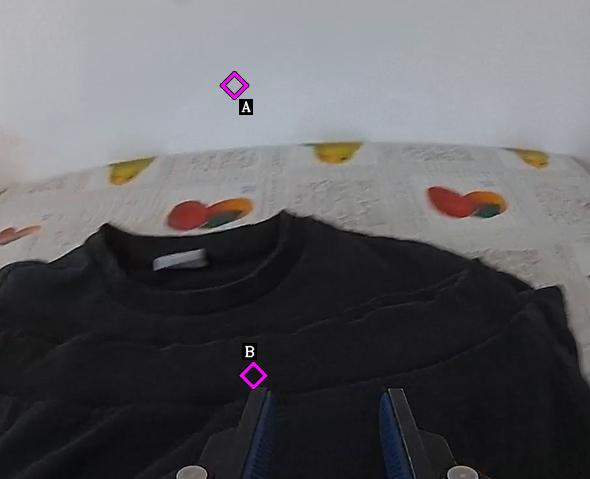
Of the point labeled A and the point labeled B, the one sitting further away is the point labeled A.
